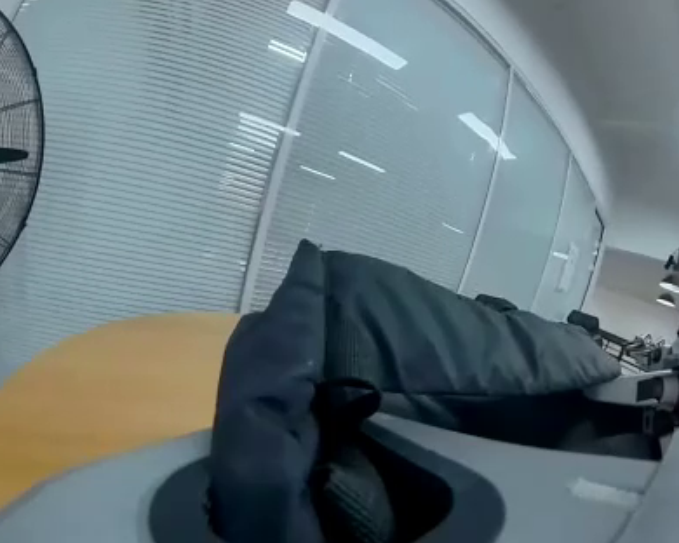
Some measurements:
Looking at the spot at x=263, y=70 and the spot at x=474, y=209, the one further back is the spot at x=474, y=209.
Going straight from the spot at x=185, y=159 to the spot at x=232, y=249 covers 323 millimeters.
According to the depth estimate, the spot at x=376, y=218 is 1054 millimeters from the camera.
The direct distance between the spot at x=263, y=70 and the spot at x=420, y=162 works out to 717 millimeters.
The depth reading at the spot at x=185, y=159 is 687 millimeters.
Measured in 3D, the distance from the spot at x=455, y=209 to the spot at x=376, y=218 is 475 millimeters.
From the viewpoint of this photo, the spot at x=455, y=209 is 1251 millimeters away.
